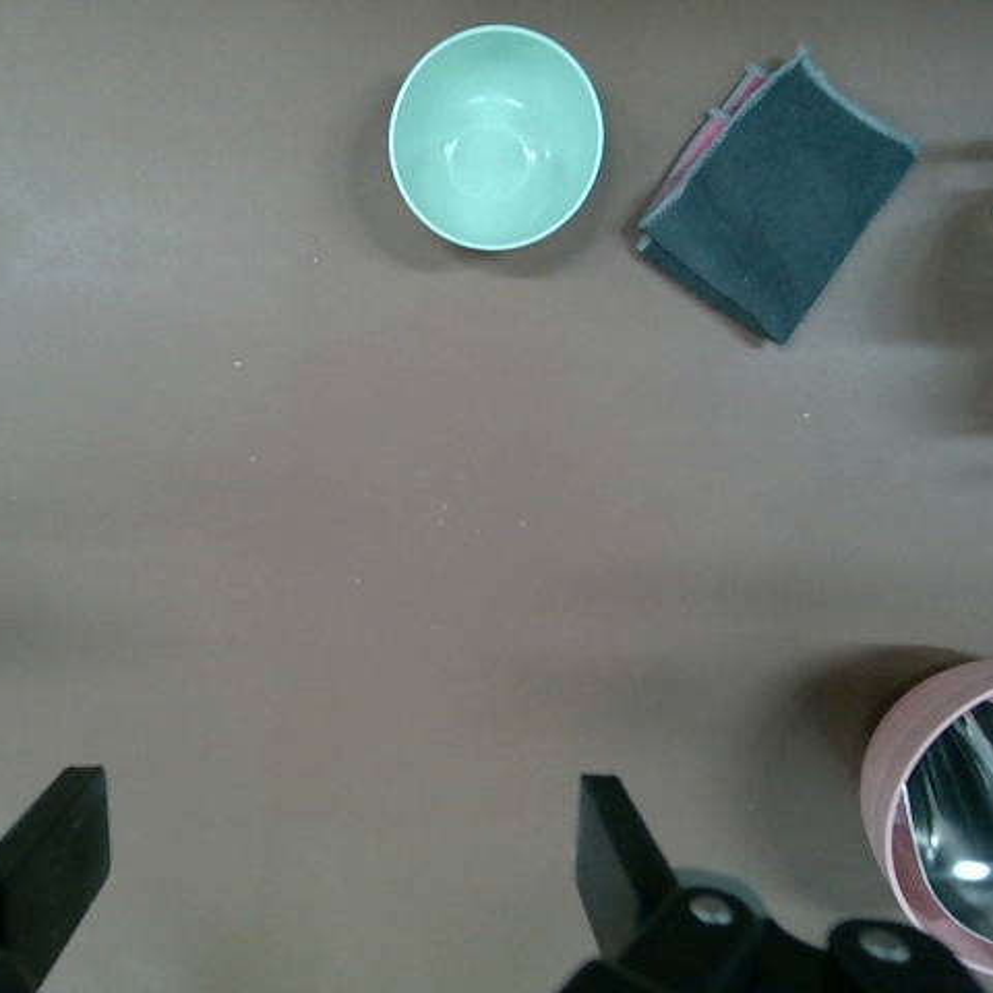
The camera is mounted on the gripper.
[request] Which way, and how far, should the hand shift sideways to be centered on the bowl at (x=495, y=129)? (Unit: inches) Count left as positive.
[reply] -2.8
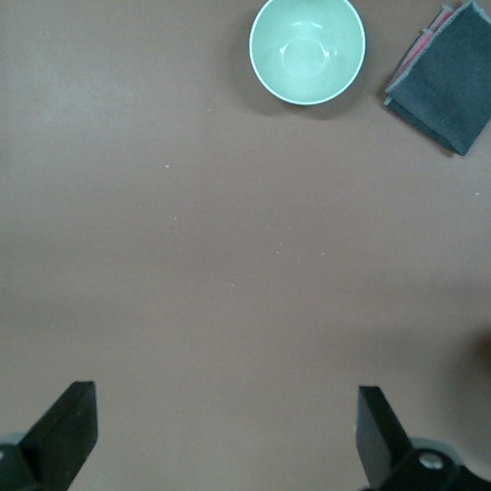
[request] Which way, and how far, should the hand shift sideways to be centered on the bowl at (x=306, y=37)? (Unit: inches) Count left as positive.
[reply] -2.6
